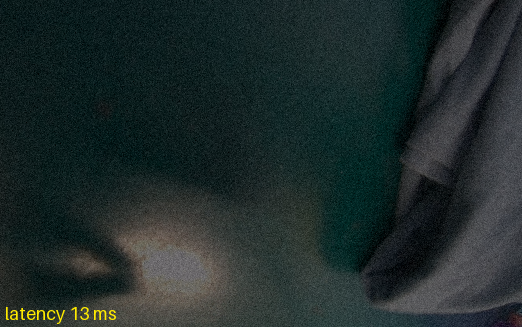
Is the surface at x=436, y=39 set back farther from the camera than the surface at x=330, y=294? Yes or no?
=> No.
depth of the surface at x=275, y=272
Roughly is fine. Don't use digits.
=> One hundred forty-three millimetres.
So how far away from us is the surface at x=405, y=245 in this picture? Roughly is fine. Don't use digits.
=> One hundred eighty millimetres.
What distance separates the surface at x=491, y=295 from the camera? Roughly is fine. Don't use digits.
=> One hundred seventy-nine millimetres.
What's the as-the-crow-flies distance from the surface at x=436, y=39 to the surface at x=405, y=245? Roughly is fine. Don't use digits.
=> One hundred sixteen millimetres.
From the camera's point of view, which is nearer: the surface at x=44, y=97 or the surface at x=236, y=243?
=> The surface at x=44, y=97.
